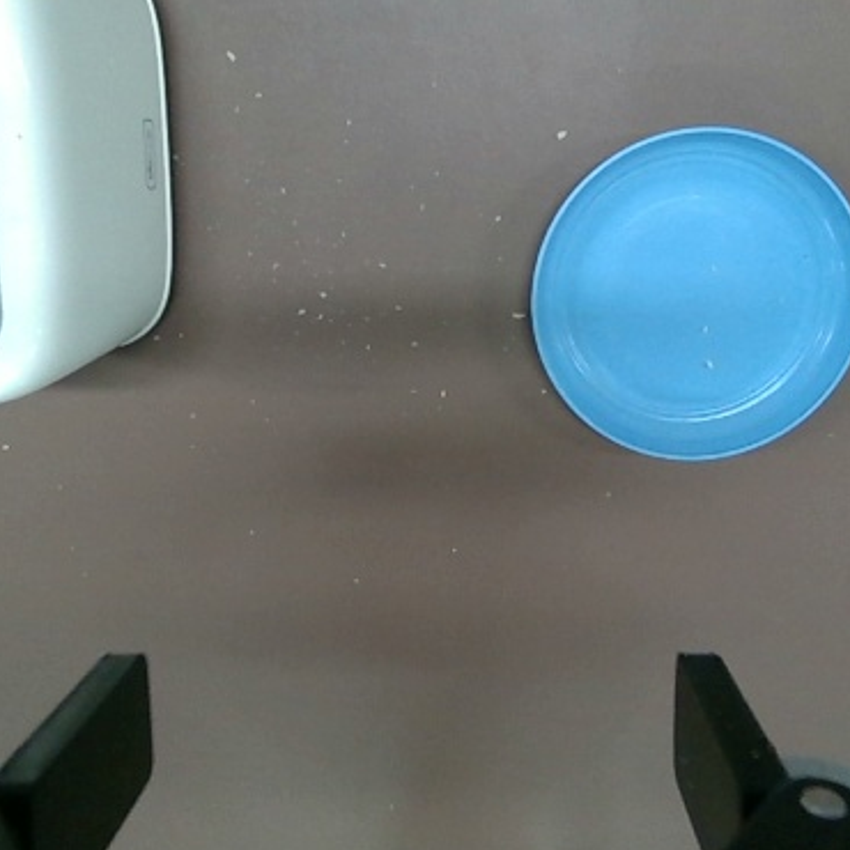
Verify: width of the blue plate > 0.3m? no
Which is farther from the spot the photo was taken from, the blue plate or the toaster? the blue plate
